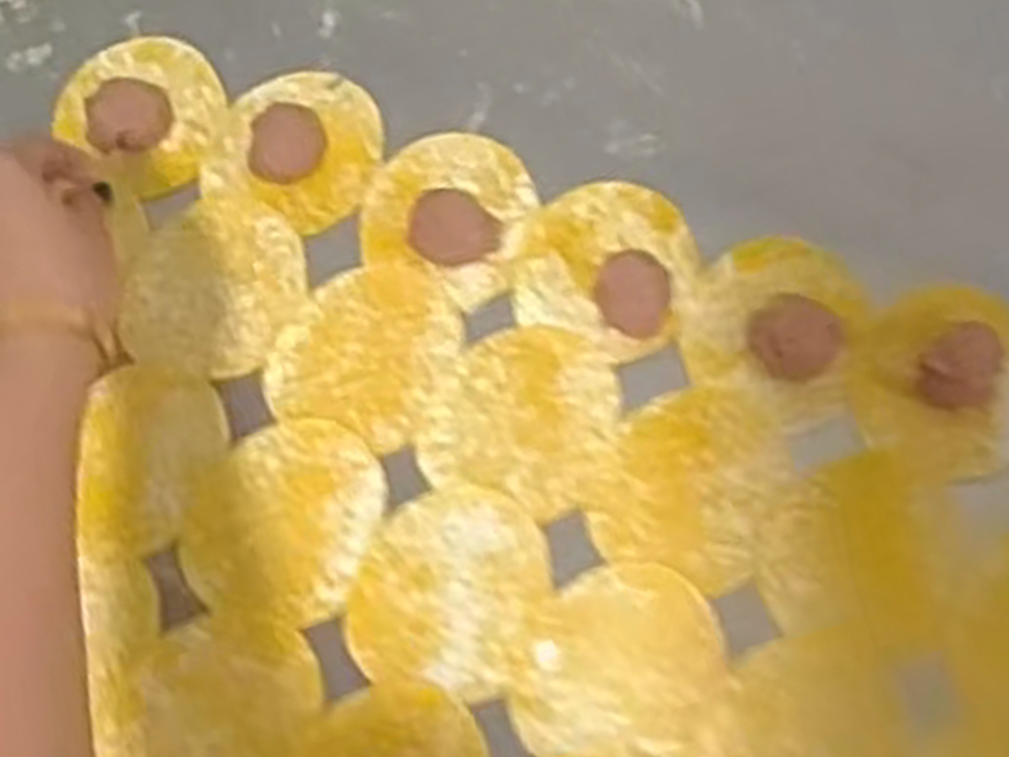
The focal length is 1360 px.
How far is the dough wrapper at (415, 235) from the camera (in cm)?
61.1
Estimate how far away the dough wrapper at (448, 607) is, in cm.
55.1
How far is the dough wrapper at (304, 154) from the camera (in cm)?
62.8
